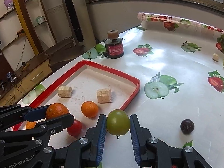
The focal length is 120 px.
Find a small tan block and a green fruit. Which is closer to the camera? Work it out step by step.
Small tan block: at (215, 56), depth ≈ 30.0 cm
Green fruit: at (118, 122), depth ≈ 10.6 cm
Compare the depths: 10.6 < 30.0
Closer: green fruit
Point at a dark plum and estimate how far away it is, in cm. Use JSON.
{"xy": [187, 126], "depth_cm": 17.5}
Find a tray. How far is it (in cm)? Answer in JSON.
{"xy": [133, 93], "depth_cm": 23.7}
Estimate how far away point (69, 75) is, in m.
0.33
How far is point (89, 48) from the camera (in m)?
2.03
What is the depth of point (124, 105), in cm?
22.1
